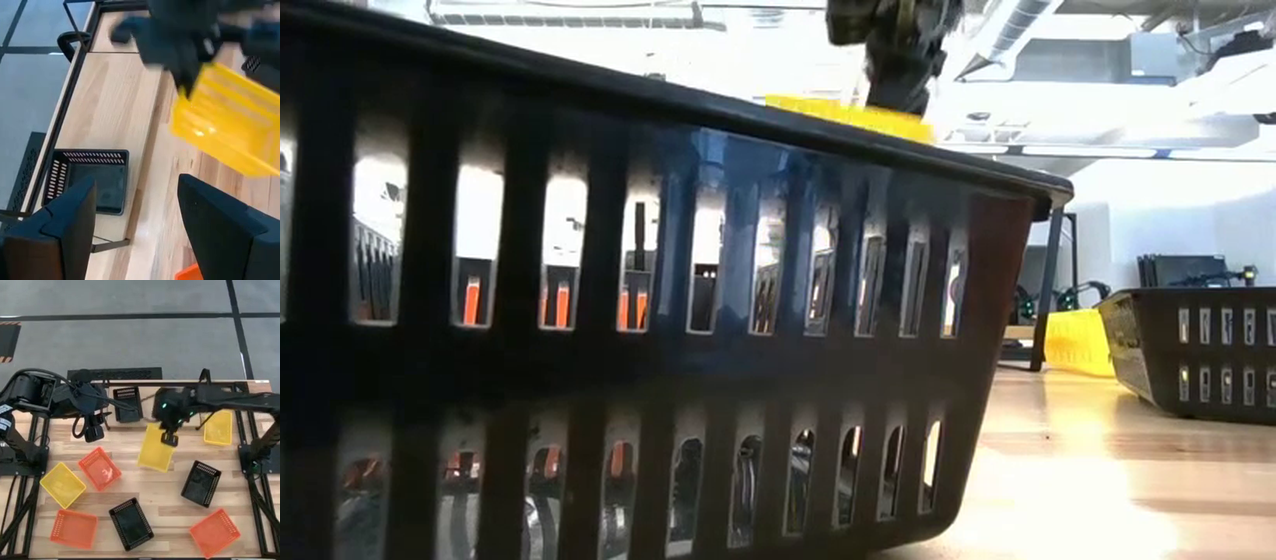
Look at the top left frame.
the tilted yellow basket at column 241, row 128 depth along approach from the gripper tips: 10.3 in
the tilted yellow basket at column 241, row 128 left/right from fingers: right by 7.1 in
